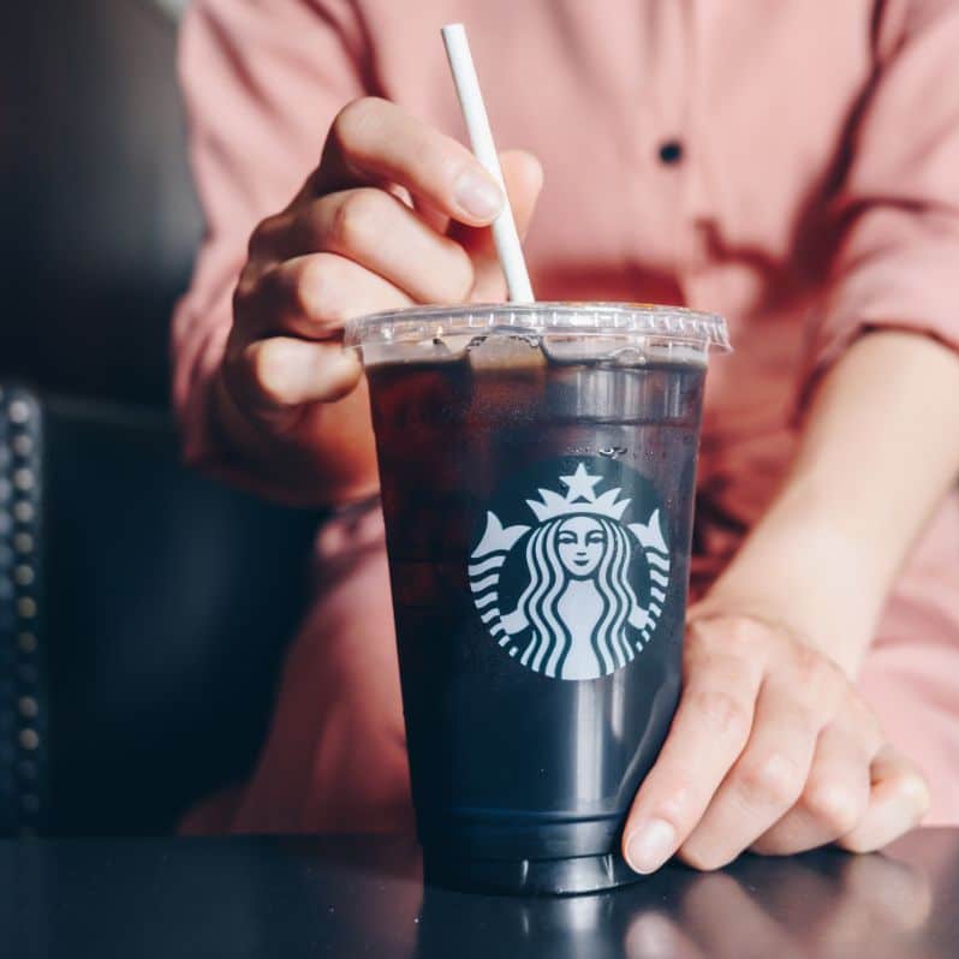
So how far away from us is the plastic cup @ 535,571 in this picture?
about 52.9 centimetres
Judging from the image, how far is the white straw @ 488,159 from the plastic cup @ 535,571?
about 11.5 centimetres
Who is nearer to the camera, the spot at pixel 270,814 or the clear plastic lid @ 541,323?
the clear plastic lid @ 541,323
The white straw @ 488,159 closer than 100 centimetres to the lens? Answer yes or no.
yes
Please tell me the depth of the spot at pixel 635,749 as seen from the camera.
about 55.7 centimetres
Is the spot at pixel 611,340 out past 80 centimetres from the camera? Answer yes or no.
no
